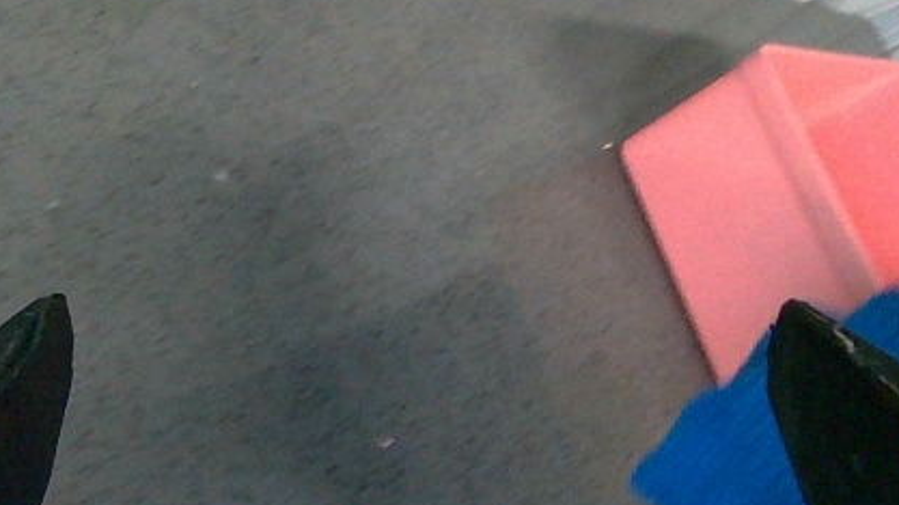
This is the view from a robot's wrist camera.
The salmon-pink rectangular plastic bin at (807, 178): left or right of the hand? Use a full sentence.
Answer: Relative to the gripper, the salmon-pink rectangular plastic bin at (807, 178) is on the right.
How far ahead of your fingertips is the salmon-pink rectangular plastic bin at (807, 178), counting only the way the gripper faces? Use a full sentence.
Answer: The forward distance from the fingertips along the gripper's axis to the salmon-pink rectangular plastic bin at (807, 178) is 11.6 in.
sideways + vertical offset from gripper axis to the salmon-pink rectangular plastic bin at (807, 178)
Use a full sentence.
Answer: Aligning the claw with the salmon-pink rectangular plastic bin at (807, 178) in gripper coordinates takes 9.2 in to the right and 6.3 in down.
